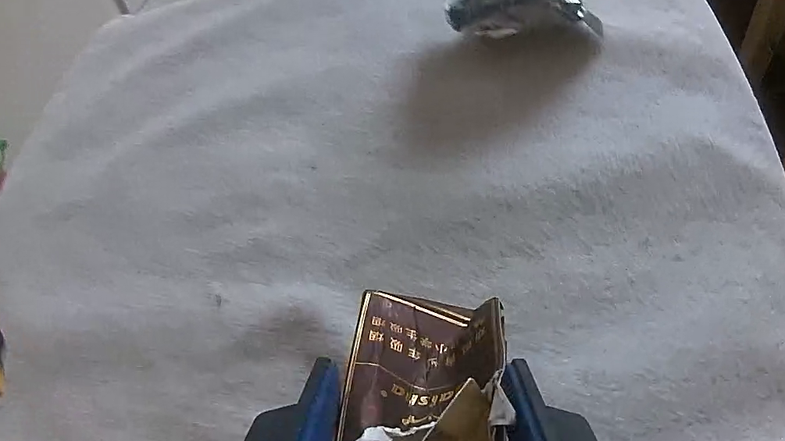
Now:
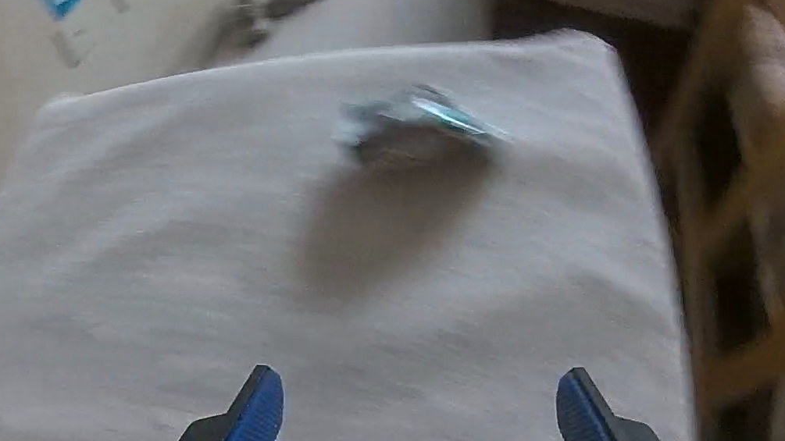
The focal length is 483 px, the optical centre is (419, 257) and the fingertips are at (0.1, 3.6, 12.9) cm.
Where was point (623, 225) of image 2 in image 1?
[731, 107]
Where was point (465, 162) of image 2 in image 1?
[569, 40]
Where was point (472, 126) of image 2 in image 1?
[576, 2]
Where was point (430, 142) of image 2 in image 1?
[535, 13]
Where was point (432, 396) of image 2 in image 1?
[554, 255]
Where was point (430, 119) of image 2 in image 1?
out of view
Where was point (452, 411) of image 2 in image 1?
[578, 272]
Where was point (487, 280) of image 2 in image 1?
[604, 142]
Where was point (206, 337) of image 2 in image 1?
[285, 201]
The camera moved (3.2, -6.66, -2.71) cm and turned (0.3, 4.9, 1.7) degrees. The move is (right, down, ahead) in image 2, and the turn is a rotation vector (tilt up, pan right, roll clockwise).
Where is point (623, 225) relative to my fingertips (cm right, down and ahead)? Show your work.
Same point in image 1: (731, 107)
Lens distortion: too large to triangulate
Estimated depth ≈ 25.2 cm
Right of the camera ≈ 11.4 cm
Down from the camera ≈ -1.8 cm
From the fingertips = (right, down, depth) − fingertips = (11.4, -1.8, 25.2) − (0.1, 3.6, 12.9) = (11.3, -5.4, 12.3) cm
Between the fingers? no
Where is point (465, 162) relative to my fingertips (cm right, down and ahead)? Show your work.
Same point in image 1: (569, 40)
Lens distortion: too large to triangulate
Estimated depth ≈ 27.9 cm
Right of the camera = (x − centre x) × depth ÷ focal length = (465 − 419) × 27.9 ÷ 483 = 2.7 cm
Down from the camera = (y − centre y) × depth ÷ focal length = (162 − 257) × 27.9 ÷ 483 = -5.5 cm
From the fingertips = (right, down, depth) − fingertips = (2.7, -5.5, 27.9) − (0.1, 3.6, 12.9) = (2.6, -9.1, 15.0) cm
Between the fingers? no
